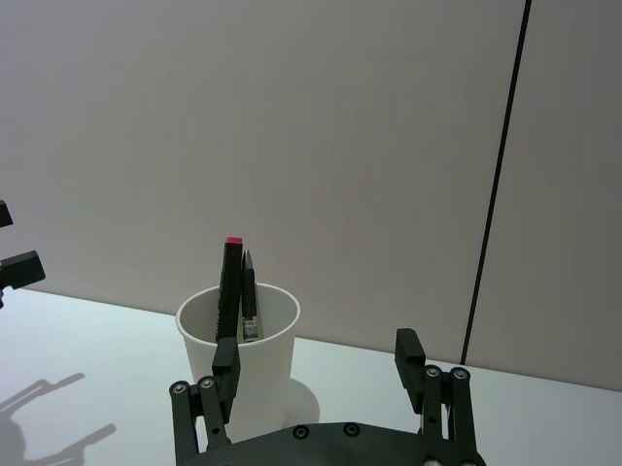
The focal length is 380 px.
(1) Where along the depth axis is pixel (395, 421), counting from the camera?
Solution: about 33.0 centimetres
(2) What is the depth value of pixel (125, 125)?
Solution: about 41.2 centimetres
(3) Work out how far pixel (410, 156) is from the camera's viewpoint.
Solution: about 34.6 centimetres
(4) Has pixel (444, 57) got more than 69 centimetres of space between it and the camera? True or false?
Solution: false
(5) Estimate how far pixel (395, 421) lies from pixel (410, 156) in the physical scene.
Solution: about 23.4 centimetres
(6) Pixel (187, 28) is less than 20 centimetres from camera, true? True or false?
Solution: false
